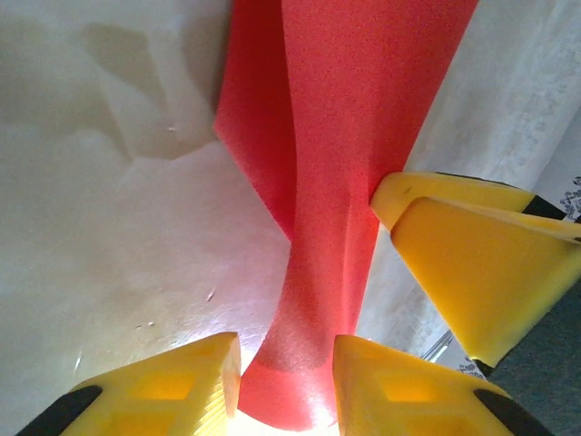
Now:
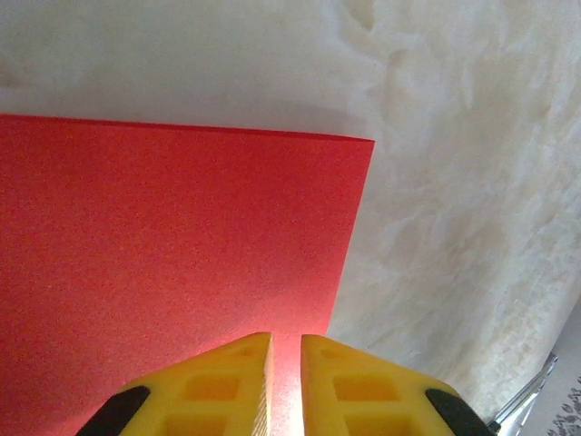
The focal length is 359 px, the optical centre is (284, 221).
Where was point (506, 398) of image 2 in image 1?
[431, 342]
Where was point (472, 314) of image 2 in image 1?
hidden
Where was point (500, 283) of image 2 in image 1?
hidden
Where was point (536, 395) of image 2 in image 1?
[446, 347]
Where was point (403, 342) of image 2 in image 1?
hidden
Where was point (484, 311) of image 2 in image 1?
hidden
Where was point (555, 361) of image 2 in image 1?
hidden
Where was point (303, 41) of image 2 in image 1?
out of view
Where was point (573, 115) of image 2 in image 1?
[558, 34]
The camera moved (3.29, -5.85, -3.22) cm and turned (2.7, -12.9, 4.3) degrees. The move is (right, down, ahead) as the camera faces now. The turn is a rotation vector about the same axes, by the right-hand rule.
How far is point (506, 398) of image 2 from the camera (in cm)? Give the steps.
Same point in image 1: (431, 342)
Lens distortion: small
With the camera's turn undone = (431, 342) rotated by (-2.7, 12.9, -4.3) degrees = (552, 363)
Shift in x = 552 - 506 = 46 px
Pixels from centre = 552 - 284 = 268 px
Depth = (focal length * move right - pixels from centre * move ahead) / shift = (359 * 3.29 - 268 * (-3.22)) / 46 = (1181.11 - (-862.96)) / 46 = 2044.07 / 46 = 44.4 cm
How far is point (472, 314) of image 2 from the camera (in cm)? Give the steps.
Same point in image 1: hidden, so can't triangulate
Estimated depth ~ 25.0 cm
